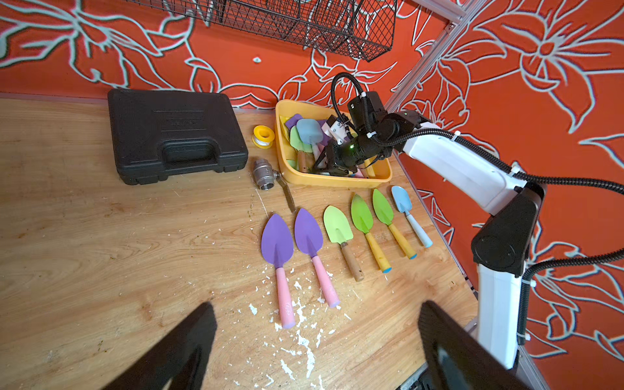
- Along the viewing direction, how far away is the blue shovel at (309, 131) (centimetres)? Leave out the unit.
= 65.7
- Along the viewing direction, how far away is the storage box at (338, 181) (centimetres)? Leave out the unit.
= 57.5
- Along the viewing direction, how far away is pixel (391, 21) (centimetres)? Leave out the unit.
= 60.9
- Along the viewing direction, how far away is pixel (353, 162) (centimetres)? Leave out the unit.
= 52.3
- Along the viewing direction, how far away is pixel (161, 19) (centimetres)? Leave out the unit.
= 42.7
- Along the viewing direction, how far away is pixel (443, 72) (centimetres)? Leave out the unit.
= 75.0
